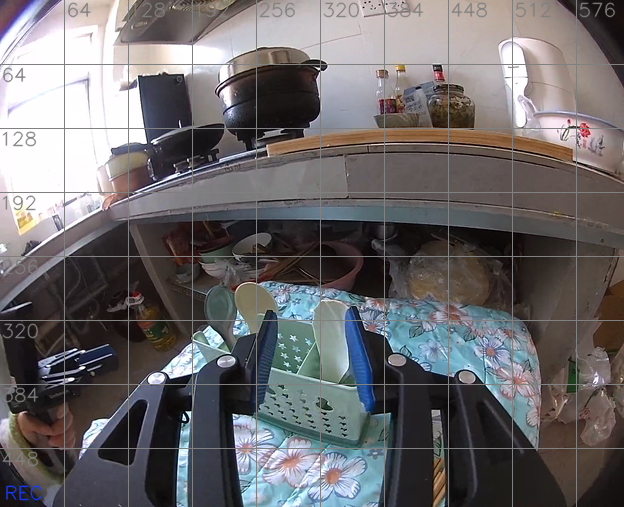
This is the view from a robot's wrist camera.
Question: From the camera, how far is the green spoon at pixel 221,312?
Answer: 10.7 in

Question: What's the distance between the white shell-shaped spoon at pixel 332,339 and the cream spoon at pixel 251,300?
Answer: 4.2 in

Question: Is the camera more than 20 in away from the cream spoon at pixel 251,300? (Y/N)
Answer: N

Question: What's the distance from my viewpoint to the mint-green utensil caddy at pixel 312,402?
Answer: 7.5 in

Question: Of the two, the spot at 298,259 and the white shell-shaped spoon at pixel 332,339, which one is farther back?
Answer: The spot at 298,259

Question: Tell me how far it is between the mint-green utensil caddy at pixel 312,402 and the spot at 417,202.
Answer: 9.6 in

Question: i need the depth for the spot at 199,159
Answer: 23.9 in

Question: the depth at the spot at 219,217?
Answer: 19.8 in

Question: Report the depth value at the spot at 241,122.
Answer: 20.0 in

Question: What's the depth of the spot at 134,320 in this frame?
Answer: 40.0 in

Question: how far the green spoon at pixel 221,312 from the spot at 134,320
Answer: 45.4 in

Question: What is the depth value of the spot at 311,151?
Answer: 11.6 in

